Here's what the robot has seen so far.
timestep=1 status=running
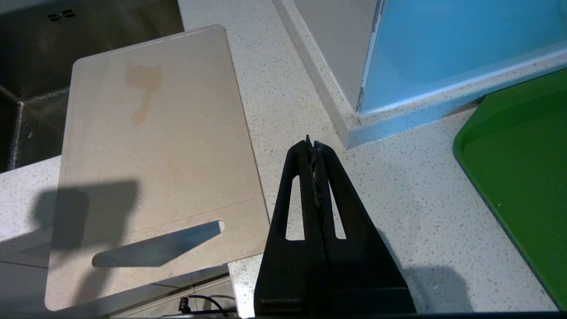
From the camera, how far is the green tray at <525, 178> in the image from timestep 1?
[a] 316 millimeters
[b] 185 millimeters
[a]
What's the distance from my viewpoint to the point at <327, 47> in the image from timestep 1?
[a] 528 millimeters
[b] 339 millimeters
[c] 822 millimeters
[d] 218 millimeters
[b]
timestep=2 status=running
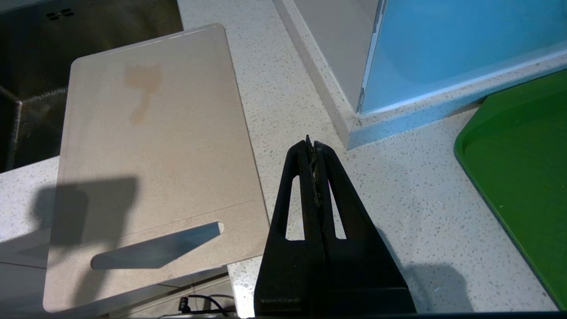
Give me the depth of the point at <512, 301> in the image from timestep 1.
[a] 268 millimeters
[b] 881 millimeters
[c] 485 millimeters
[a]
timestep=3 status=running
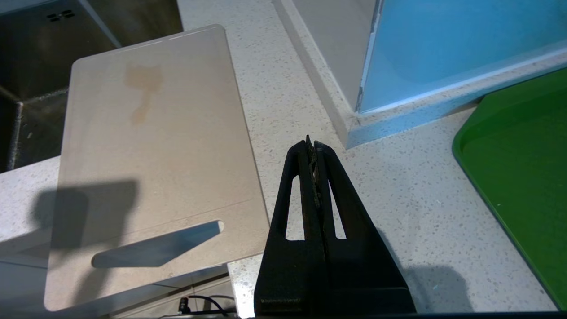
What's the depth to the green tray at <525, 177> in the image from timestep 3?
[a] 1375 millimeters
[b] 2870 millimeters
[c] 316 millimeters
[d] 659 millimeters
[c]
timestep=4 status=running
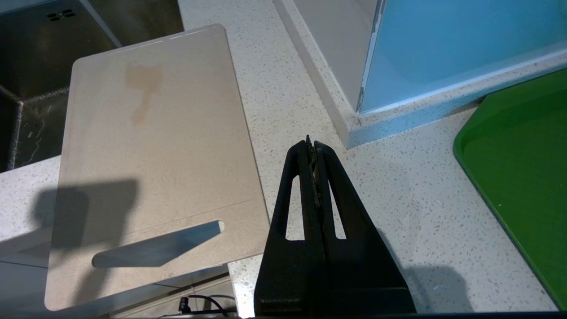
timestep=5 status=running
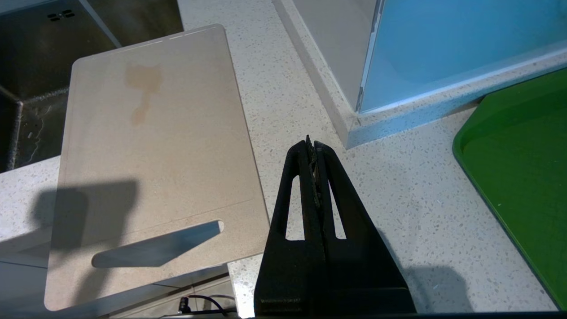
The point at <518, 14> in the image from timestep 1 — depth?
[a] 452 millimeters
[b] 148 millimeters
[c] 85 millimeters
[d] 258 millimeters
[d]
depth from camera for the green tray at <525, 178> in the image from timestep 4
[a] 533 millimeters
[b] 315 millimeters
[b]
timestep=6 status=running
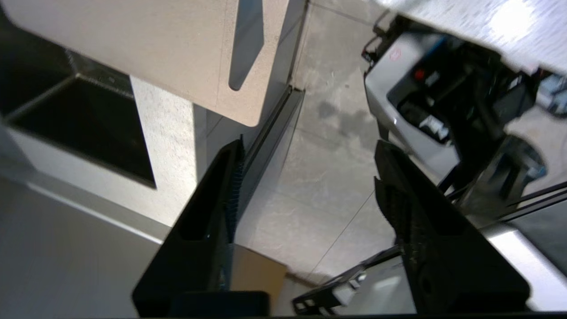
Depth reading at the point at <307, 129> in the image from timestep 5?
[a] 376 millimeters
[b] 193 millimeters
[a]
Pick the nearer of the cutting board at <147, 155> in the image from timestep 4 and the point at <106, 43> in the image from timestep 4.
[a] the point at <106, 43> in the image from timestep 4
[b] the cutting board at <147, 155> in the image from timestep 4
[b]
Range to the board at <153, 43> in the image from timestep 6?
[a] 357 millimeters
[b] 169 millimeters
[a]
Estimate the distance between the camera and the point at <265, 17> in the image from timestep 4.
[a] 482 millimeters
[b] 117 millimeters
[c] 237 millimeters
[a]
